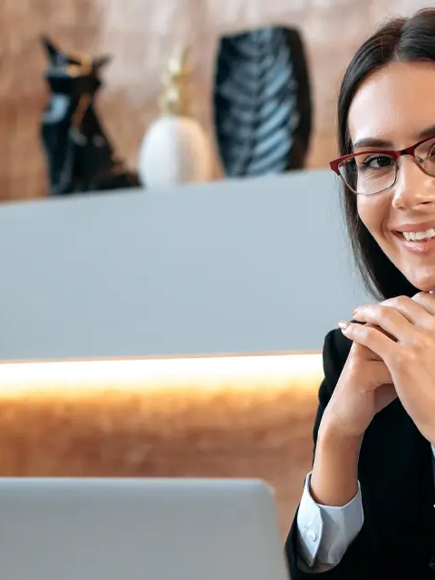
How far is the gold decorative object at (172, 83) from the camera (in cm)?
270.3
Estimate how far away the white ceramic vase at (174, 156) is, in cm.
264.3
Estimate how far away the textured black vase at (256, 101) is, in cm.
259.8
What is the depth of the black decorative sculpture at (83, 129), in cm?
278.9
